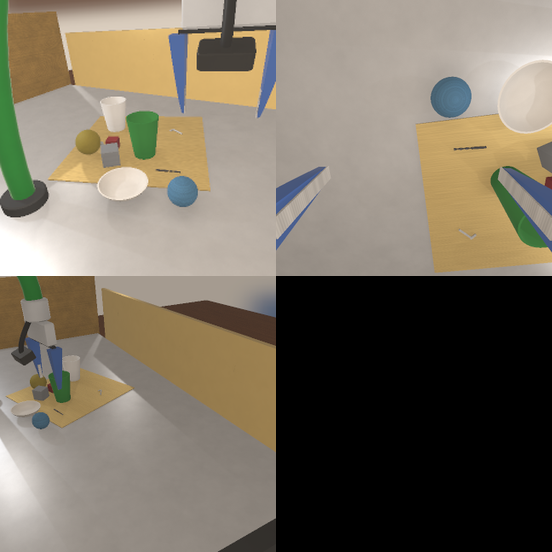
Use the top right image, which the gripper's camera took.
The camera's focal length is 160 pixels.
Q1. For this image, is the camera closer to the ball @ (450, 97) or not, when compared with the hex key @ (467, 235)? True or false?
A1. True

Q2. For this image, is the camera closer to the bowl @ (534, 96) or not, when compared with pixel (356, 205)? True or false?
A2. True

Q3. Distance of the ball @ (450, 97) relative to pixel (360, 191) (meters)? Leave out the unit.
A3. 0.246

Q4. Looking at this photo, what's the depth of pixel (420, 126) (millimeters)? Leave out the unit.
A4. 268

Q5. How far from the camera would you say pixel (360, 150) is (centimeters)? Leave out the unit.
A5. 28.6

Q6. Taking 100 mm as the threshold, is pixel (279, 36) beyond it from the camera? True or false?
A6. True

